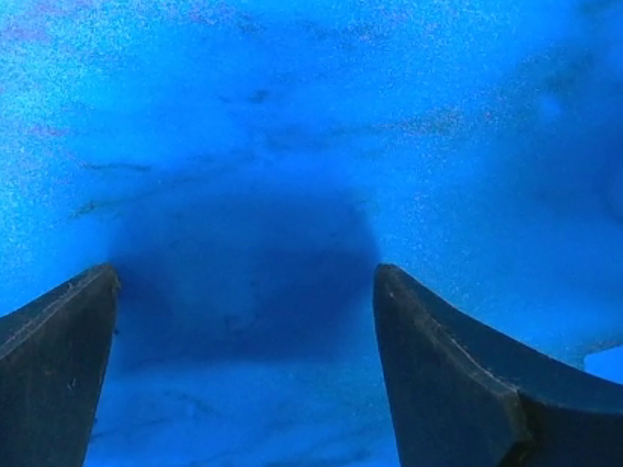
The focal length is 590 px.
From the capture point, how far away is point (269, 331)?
160 mm

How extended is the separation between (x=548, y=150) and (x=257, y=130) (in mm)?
72

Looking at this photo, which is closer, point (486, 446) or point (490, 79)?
point (486, 446)

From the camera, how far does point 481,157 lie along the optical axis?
0.15 metres

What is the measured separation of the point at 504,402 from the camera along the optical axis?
0.232 ft

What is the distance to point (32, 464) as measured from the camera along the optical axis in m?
0.10

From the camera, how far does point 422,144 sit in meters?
0.15

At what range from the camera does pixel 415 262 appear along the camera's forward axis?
15.7cm

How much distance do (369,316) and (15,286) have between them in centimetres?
9.2

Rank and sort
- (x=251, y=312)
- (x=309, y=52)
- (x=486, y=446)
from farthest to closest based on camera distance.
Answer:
(x=251, y=312), (x=309, y=52), (x=486, y=446)

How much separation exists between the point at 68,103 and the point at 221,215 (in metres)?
0.04

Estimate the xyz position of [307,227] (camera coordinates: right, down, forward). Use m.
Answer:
(-0.001, -0.002, 0.150)

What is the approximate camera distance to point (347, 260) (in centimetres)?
15.5

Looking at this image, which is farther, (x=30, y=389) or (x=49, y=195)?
(x=49, y=195)

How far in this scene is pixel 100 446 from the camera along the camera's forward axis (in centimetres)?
16.7

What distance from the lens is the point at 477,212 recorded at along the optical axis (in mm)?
154

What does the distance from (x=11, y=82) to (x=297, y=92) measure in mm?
65

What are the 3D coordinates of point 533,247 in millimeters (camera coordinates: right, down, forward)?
(58, 3, 160)

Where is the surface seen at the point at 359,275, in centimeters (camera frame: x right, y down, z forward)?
(1.2, 1.1, 15.7)

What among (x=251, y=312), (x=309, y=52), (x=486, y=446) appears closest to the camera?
(x=486, y=446)

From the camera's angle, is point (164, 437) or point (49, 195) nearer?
point (49, 195)

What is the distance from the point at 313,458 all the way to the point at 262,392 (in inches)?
1.12
